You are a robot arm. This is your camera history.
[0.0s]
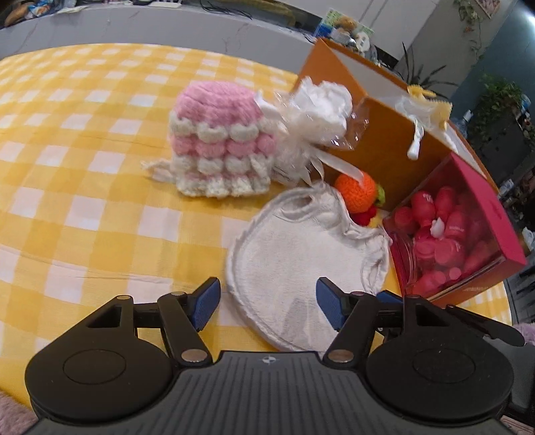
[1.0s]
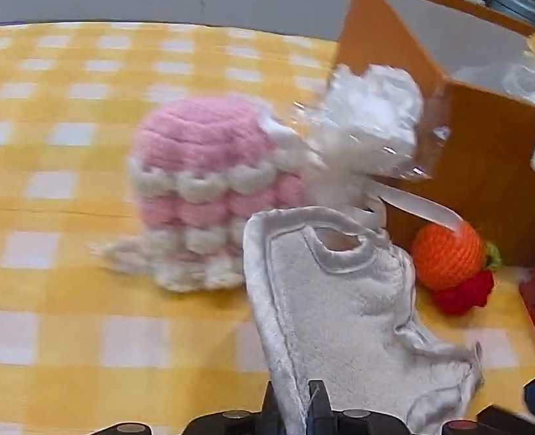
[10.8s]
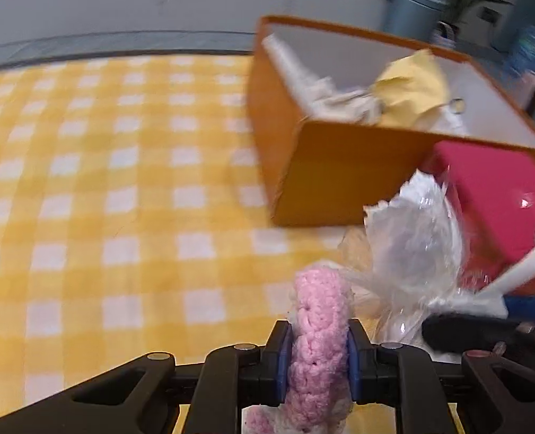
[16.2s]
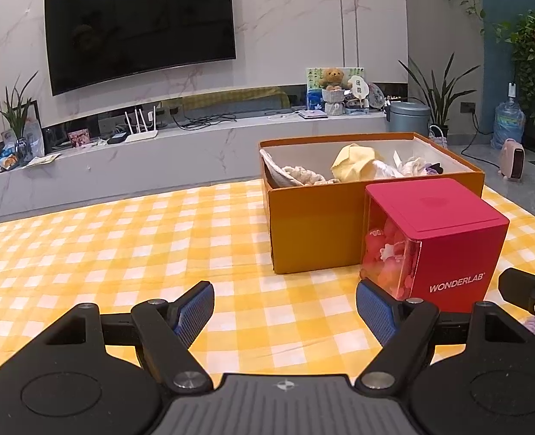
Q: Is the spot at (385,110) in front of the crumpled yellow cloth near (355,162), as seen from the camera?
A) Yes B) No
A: B)
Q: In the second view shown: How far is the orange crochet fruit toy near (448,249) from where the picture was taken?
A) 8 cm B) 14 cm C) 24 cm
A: C)
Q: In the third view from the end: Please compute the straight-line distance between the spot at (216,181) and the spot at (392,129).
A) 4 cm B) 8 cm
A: B)
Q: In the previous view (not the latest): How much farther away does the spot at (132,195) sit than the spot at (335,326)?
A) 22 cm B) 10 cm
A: A)
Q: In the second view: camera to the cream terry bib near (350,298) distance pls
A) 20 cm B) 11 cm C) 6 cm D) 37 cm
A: A)
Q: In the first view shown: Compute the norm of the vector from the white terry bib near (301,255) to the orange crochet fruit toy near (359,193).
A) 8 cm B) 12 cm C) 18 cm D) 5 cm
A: A)
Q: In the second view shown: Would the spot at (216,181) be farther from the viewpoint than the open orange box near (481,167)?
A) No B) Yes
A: A)
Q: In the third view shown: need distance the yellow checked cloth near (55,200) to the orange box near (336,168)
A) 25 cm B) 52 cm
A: A)
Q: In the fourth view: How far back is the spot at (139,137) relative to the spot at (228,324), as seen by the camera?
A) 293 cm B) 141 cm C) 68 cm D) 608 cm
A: B)
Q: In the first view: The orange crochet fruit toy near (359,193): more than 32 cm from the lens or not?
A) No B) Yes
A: A)
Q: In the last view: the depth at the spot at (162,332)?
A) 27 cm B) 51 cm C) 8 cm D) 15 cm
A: C)
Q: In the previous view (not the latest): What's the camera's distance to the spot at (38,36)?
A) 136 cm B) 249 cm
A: A)
